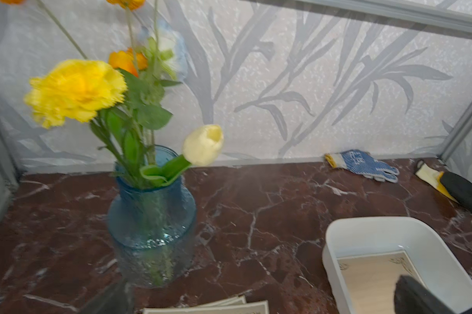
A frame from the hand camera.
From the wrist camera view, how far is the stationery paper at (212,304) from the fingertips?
0.377 metres
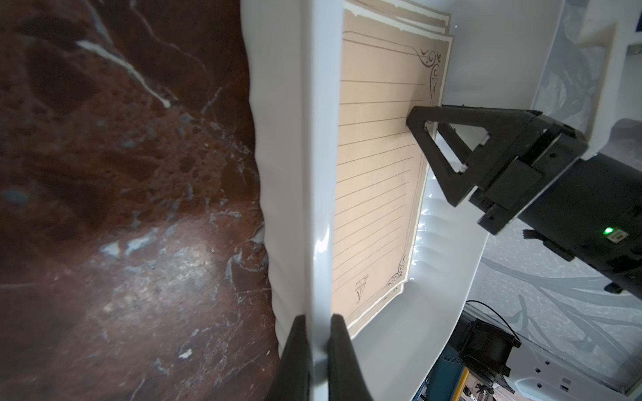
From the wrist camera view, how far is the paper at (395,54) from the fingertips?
0.165 metres
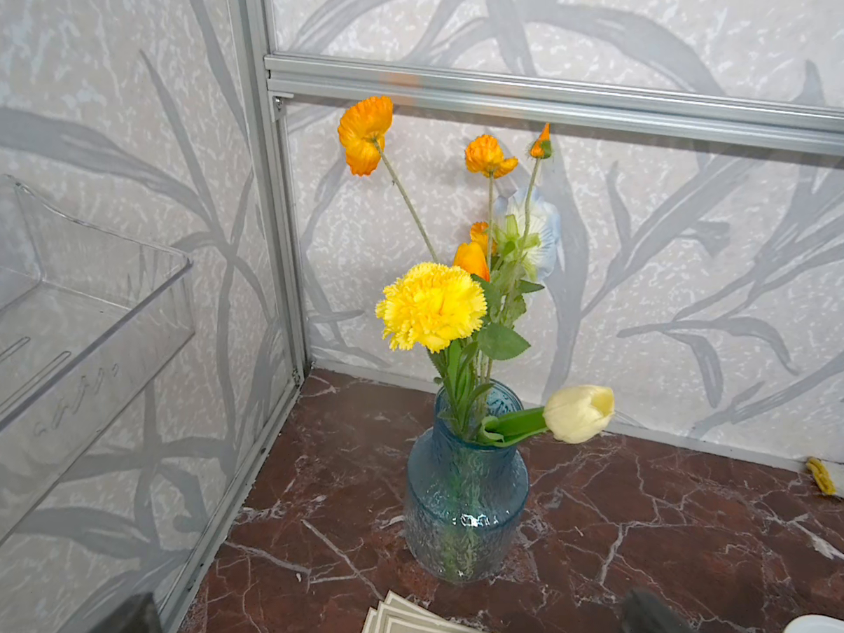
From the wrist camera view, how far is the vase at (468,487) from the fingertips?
0.347 metres
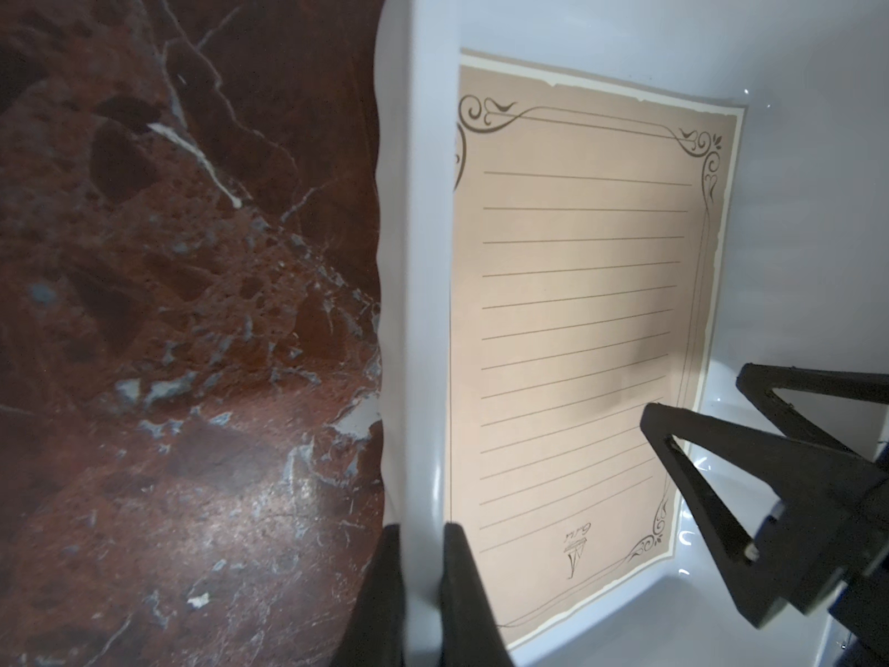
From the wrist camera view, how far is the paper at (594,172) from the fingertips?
0.148 metres
